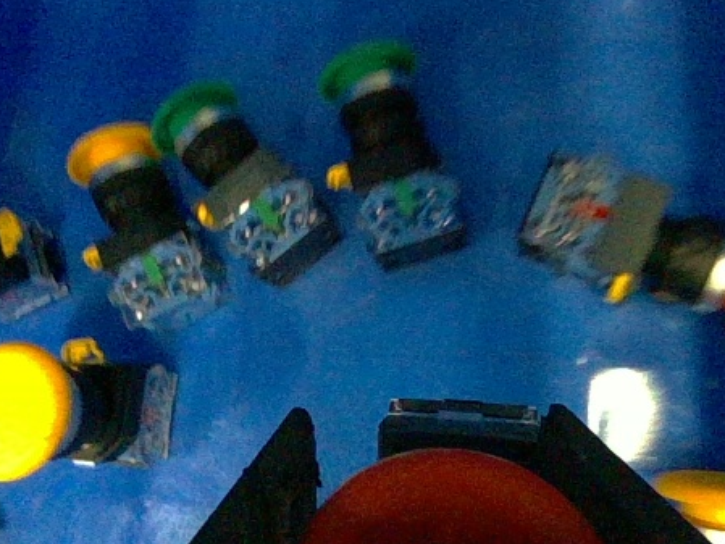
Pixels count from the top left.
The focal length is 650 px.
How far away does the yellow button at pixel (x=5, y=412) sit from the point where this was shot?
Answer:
Approx. 0.170 m
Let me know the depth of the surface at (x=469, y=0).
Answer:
Approx. 0.262 m
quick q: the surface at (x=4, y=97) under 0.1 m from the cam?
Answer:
No
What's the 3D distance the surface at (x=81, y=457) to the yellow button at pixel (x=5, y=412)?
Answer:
Approx. 0.041 m
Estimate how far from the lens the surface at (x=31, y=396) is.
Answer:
Approx. 0.170 m
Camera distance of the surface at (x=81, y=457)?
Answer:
Approx. 0.204 m
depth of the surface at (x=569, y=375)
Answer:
Approx. 0.217 m
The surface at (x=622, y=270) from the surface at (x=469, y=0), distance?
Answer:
Approx. 0.133 m
